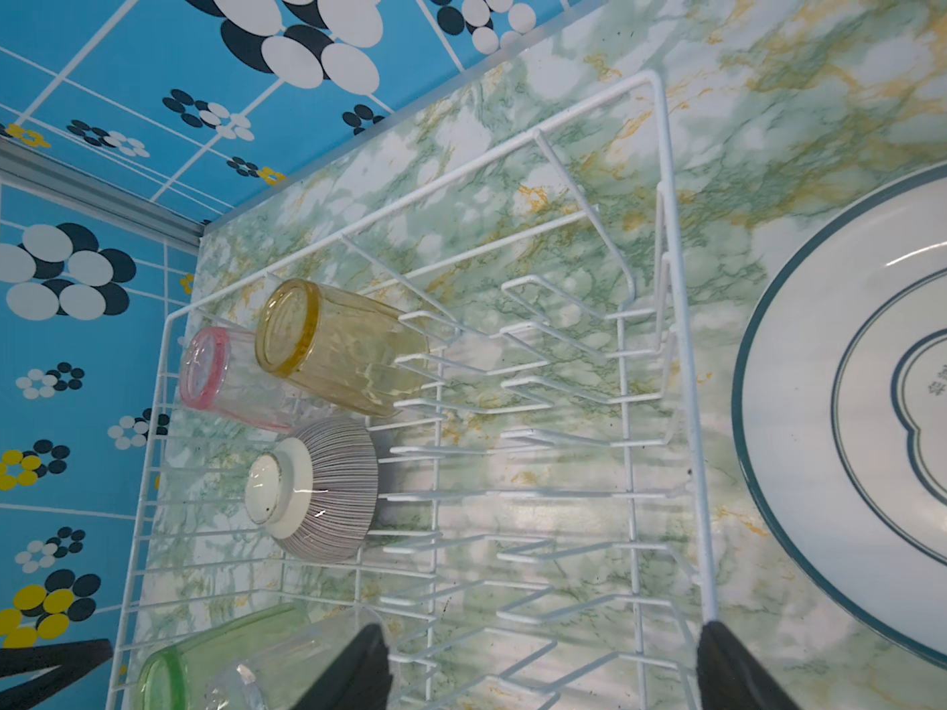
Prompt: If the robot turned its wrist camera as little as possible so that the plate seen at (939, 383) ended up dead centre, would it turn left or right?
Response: right

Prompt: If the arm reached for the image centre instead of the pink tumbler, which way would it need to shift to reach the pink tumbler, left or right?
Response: left

